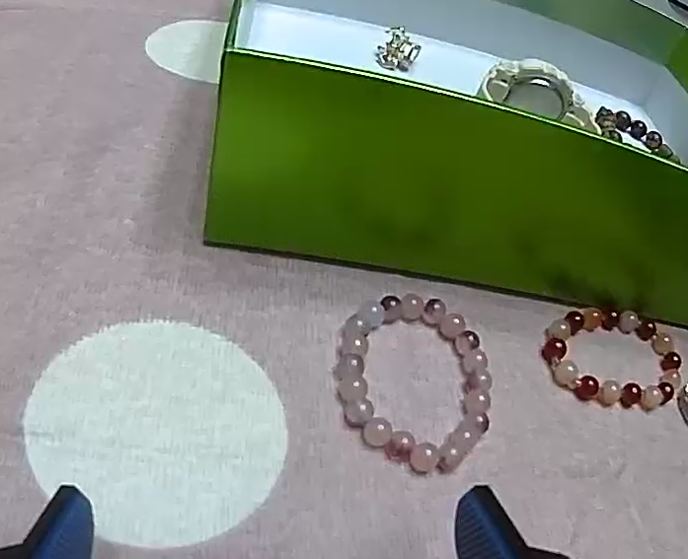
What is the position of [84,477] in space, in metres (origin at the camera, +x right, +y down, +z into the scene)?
(-0.065, 0.050, 0.138)

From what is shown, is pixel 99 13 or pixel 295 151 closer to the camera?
pixel 295 151

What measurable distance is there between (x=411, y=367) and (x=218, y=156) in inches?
3.40

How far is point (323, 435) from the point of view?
164 millimetres

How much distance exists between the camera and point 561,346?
202mm

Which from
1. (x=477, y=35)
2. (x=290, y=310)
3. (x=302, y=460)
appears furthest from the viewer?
(x=477, y=35)

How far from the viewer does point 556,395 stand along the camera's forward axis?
0.641 feet

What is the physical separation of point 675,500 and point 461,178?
13.3 centimetres

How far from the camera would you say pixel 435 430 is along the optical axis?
0.572ft

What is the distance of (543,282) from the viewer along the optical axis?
215 mm

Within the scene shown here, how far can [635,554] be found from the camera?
0.532ft

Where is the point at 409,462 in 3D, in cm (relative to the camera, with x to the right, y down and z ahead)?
(1.9, 5.1, 16.5)

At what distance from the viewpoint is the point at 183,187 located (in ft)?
0.704

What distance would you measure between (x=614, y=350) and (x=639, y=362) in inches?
0.50

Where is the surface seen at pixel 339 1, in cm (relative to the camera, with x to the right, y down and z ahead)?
(0.1, -16.3, 32.9)

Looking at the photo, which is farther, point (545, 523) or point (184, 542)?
point (545, 523)

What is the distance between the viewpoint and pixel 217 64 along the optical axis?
0.909 ft

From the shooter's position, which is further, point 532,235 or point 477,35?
point 477,35

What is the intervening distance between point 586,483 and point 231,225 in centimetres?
14.2

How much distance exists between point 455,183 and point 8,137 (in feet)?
0.561

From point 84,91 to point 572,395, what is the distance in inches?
9.15

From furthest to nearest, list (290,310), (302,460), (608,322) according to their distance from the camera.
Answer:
(608,322) → (290,310) → (302,460)

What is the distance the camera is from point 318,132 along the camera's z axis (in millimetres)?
166
